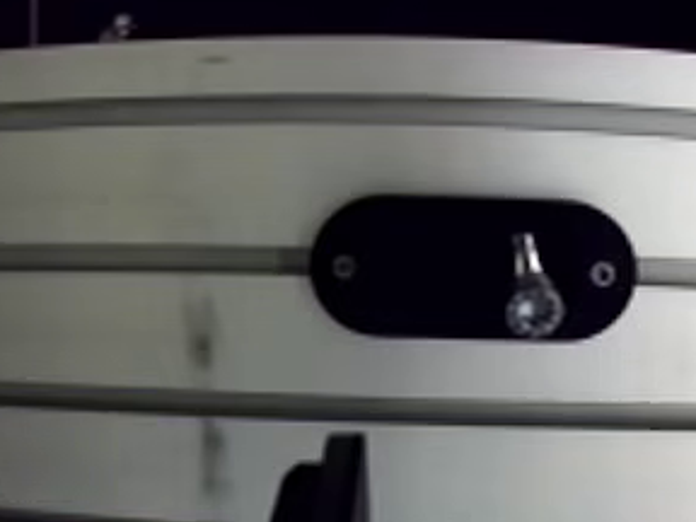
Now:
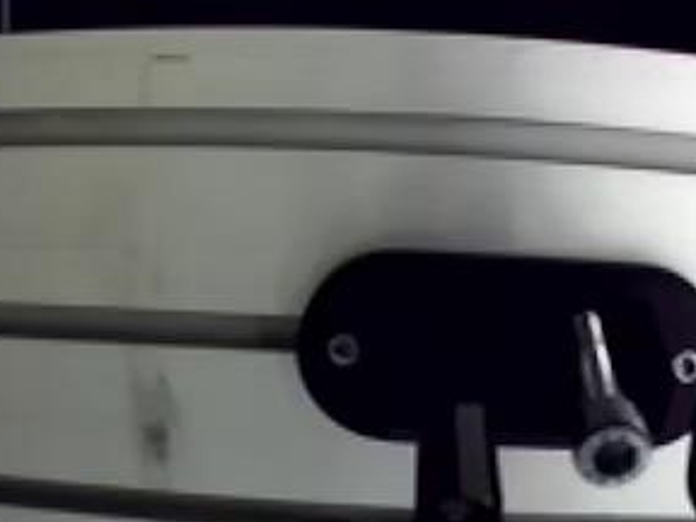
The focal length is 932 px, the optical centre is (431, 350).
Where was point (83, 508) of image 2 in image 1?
[141, 411]
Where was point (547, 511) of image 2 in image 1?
[505, 397]
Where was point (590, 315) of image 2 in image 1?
[526, 235]
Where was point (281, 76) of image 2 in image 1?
[297, 69]
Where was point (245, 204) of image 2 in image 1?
[271, 164]
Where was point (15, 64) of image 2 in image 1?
[97, 63]
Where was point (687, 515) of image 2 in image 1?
[620, 404]
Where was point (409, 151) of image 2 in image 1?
[392, 122]
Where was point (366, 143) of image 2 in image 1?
[360, 118]
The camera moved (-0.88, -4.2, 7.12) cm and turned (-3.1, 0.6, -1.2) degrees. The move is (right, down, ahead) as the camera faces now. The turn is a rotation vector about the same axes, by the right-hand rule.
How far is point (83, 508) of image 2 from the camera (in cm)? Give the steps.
Same point in image 1: (141, 411)
Lens distortion: too large to triangulate
Depth by eye: about 24.3 cm
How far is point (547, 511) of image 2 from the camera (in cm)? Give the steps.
Same point in image 1: (505, 397)
Lens distortion: small
With the camera's turn undone = (505, 397) rotated by (3.1, -0.6, 1.2) degrees = (495, 348)
Disparity in y = 348 - 511 = -163 px
Pixels from centre = 348 - 350 = -2 px
Depth = (focal length * move down - pixels from centre * move ahead) / disparity = (932 * (-4.2) - (-2) * 7.12) / (-163) = (-3914.4 - (-14.24)) / (-163) = -3900.16 / (-163) = 23.9 cm
